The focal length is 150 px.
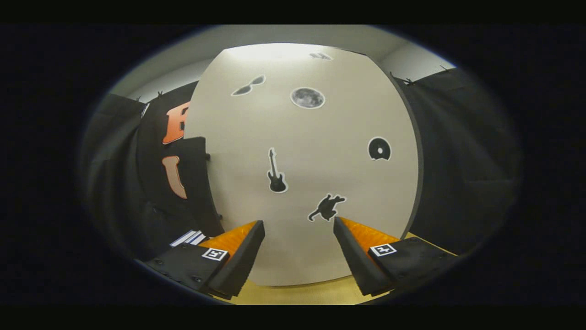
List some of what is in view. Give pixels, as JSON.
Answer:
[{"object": "counter", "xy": [293, 295]}, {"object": "closed cabinet door", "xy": [302, 165]}]

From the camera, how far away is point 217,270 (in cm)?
5.9
